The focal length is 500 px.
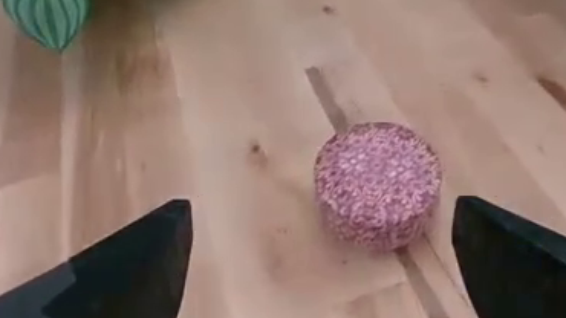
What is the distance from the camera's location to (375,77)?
336 mm

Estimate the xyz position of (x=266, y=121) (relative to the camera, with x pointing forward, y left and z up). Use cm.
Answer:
(32.7, 1.1, 2.5)

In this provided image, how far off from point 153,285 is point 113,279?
0.01m

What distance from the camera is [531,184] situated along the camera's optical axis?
0.27 m

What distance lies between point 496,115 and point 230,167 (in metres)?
0.17

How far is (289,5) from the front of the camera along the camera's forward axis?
1.303 feet

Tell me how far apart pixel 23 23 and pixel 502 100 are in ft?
1.05

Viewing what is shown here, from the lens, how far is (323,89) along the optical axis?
1.103 ft

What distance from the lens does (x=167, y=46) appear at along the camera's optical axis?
0.39m

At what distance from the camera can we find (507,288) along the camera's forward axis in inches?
3.44

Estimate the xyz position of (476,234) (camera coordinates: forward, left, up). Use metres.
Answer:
(0.097, -0.037, -0.015)

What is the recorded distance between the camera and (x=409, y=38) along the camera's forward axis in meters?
0.35

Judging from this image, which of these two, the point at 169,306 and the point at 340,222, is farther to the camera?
the point at 340,222

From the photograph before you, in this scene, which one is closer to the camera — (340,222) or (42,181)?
(340,222)

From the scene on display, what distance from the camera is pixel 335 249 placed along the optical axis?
26.5 cm

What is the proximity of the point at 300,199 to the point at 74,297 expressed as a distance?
0.23 metres

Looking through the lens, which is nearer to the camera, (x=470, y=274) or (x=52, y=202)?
(x=470, y=274)

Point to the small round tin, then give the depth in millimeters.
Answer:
(378,184), 238 millimeters
